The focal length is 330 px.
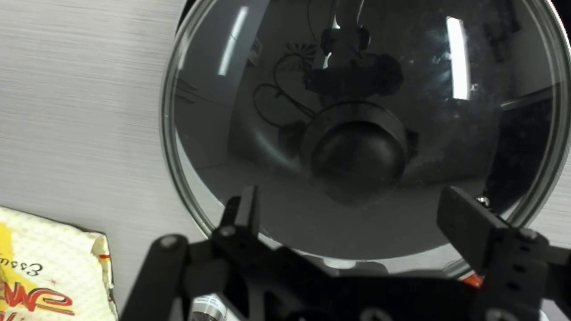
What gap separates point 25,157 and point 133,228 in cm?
16.1

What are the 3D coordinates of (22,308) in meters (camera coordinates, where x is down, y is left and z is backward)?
(0.251, 0.450, -0.559)

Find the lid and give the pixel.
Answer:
(357, 91)

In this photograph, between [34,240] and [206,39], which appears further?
[34,240]

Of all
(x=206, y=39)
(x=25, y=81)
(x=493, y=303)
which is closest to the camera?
(x=493, y=303)

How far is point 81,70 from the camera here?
0.352m

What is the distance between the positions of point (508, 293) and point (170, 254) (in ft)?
0.306

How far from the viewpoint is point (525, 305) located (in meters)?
0.077

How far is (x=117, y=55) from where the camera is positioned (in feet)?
1.108

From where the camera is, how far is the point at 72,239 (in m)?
0.444

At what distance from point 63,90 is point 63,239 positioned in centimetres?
21.3

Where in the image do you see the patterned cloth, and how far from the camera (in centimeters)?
(49, 263), 49.3 centimeters

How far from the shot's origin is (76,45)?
1.114 feet

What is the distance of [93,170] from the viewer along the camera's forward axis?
16.34 inches

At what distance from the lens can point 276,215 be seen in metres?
0.255

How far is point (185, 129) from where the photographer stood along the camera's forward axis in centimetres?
24.3

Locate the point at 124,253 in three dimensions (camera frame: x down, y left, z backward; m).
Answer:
(0.136, 0.238, -0.481)

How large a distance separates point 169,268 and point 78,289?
536 millimetres

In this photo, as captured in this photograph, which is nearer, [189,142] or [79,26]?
[189,142]
